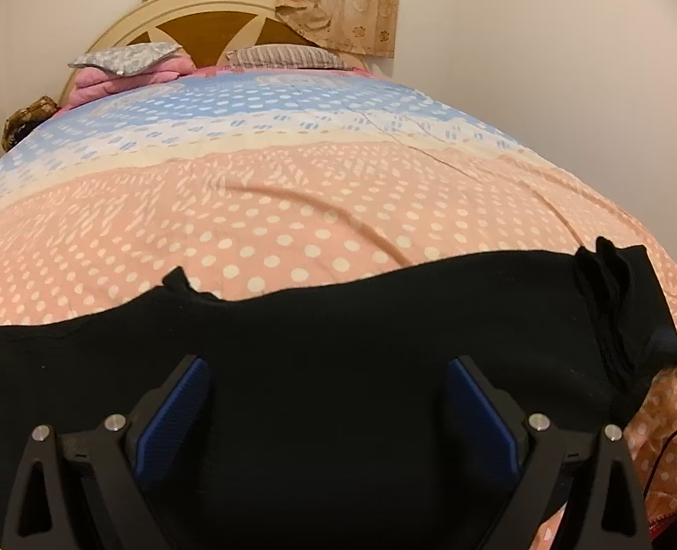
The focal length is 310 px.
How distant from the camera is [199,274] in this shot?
167 millimetres

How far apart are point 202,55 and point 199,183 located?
5.237 feet

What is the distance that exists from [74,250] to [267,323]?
21.5 cm

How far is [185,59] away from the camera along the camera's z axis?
1003mm

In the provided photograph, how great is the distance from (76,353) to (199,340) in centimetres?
7.1

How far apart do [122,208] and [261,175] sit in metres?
0.146

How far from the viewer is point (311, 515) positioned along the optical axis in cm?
7.4

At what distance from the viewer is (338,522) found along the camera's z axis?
7.3cm

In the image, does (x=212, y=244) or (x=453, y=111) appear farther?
(x=453, y=111)

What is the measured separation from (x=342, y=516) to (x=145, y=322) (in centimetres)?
11.5

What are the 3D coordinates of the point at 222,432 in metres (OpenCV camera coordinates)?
(-0.040, 0.055, 0.091)

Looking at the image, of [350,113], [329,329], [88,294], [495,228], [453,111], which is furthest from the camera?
[453,111]

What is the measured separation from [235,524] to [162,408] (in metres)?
0.046

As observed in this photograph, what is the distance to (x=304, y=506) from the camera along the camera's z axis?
0.075 m

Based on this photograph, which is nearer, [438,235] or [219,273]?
[219,273]

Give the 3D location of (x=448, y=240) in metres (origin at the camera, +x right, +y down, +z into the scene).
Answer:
(0.076, -0.024, 0.200)

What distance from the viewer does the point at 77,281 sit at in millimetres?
166

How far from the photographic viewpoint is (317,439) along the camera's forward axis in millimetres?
92

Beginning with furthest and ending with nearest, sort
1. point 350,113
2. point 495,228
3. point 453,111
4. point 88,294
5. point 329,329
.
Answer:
1. point 453,111
2. point 350,113
3. point 495,228
4. point 88,294
5. point 329,329

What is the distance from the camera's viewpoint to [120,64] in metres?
0.763

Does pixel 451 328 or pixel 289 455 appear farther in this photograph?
pixel 451 328

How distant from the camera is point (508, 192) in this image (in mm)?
292

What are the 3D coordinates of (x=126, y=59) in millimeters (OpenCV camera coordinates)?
(-851, -886, 775)
